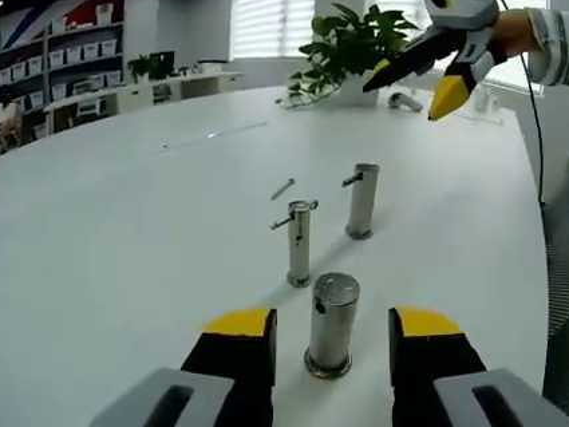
Query: Depth reading at point [252, 86]? No need to be exact.
Result: ~3.7 m.
Query: Determine the distance from the bare pin at pixel [335, 321] to point [265, 202]. No need to be exact.
Result: ~0.2 m.
Query: Please tell me the depth of the bare pin at pixel [335, 321] as seen from the camera. No need to be exact.
Result: ~0.1 m.
Query: From this vantage point, how far off is point [321, 31]? No need to be exact.
Result: ~0.8 m.
Query: Tell me the distance from the camera to point [142, 209]. No need to be exact.
Result: ~0.3 m.
Query: ok so point [265, 202] and point [296, 58], which one is further away from the camera in this shot
Result: Point [296, 58].
Query: How far does point [101, 78] lie from the point of view of this shot? No need to be exact.
Result: ~3.8 m.
Query: Give me the depth of point [180, 27]. No need to be exact.
Result: ~4.5 m.
